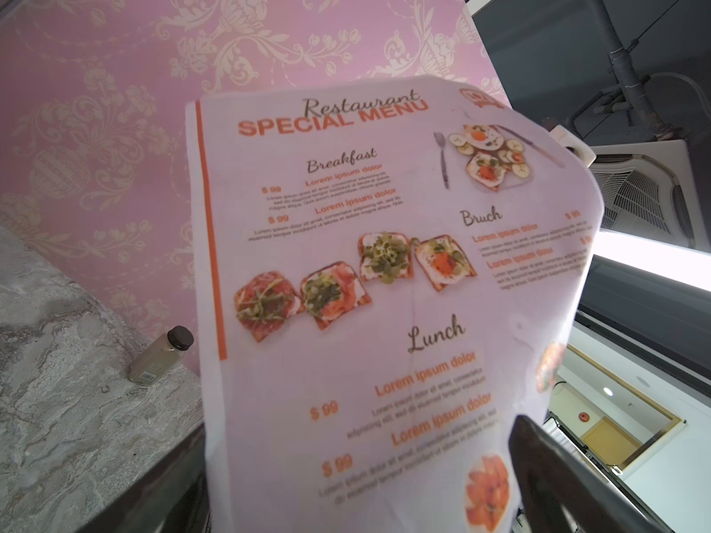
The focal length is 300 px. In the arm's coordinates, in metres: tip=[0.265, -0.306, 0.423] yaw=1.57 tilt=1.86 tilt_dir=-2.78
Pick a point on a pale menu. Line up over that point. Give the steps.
Pale menu: at (398, 217)
Where the gripper would land: (351, 445)
Error right in the picture ≈ -0.043 m (measured parallel to the ground, though from here the point appears right of the landing spot)
Error up in the picture ≈ 0.040 m
Picture right, in the arm's axes = (cos(yaw), sin(yaw)) = (cos(1.57), sin(1.57)) = (0.001, 1.000)
Picture up, in the arm's axes = (-sin(yaw), cos(yaw)) = (-1.000, 0.001)
Move = error right · picture right + error up · picture up = -0.043 · (0.001, 1.000) + 0.040 · (-1.000, 0.001) = (-0.040, -0.043) m
Target = tip + move = (0.265, -0.306) + (-0.040, -0.043) = (0.225, -0.349) m
Length of the move = √((-0.040)² + (-0.043)²) = 0.059 m
Lined up before the move (within 0.02 m)? 0.059 ≥ 0.02, so no
